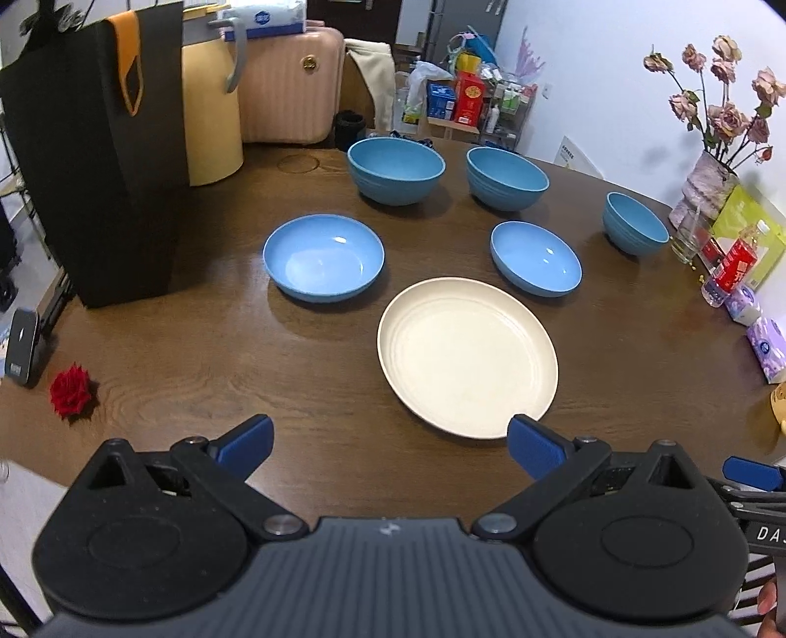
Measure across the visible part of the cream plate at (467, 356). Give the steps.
True span ≈ 20.2 cm
Edges: (379, 325), (556, 391)
Apparent span = √((556 − 379)² + (391 − 325)²) = 189 px
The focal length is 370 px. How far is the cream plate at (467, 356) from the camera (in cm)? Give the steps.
Depth = focal length × true span ÷ apparent span = 370 × 20.2 ÷ 189 = 39.5 cm
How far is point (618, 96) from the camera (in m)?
1.071
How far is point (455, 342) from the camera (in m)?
0.407
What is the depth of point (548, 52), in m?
1.557
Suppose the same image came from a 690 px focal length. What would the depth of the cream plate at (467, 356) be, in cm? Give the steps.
Depth = focal length × true span ÷ apparent span = 690 × 20.2 ÷ 189 = 73.7 cm
